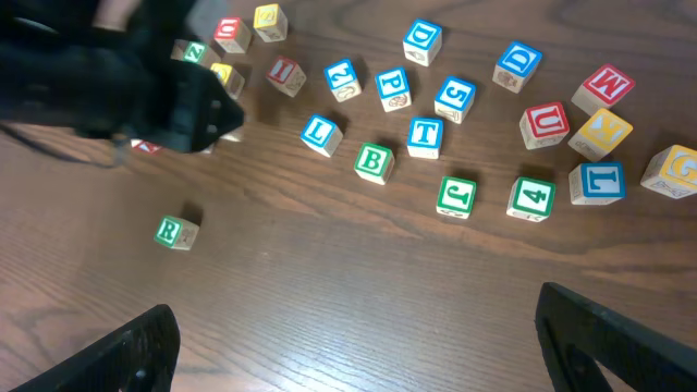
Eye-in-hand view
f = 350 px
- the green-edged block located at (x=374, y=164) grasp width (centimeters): 3.4
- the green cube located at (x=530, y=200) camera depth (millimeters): 301
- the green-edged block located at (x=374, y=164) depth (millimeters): 344
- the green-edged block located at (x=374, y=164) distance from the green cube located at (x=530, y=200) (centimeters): 14.2
